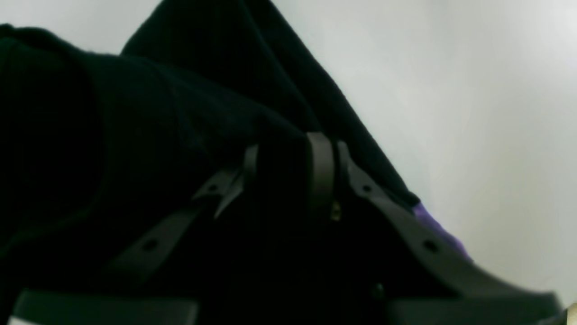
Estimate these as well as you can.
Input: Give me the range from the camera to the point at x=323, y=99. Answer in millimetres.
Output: approx. 129mm
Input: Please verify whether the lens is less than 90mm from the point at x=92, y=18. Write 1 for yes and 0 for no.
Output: 0
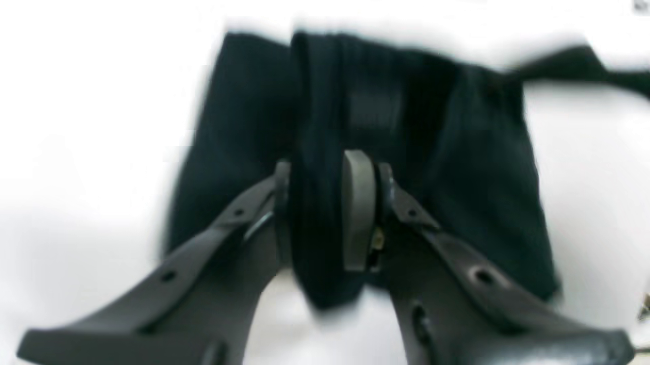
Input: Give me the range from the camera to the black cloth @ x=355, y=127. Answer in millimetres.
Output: approx. 172mm
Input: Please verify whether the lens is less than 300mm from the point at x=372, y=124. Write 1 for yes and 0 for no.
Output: 1
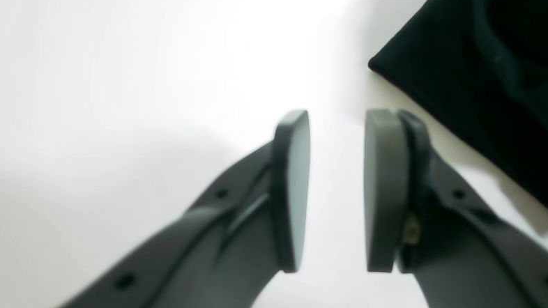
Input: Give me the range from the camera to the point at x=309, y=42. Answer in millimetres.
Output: approx. 227mm
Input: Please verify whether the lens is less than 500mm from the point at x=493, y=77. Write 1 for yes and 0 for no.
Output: 1
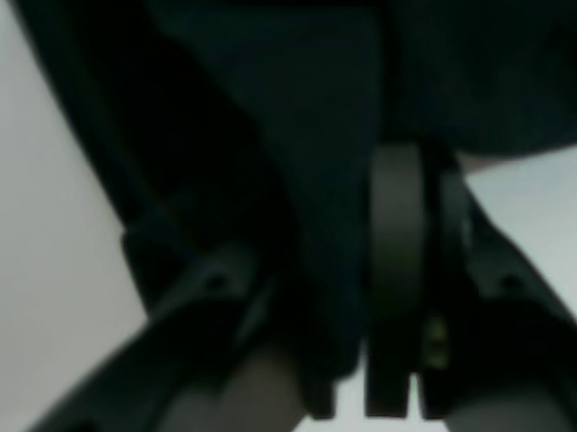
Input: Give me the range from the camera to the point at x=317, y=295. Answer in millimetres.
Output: approx. 97mm
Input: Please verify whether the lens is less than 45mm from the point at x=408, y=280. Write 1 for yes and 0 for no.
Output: 0
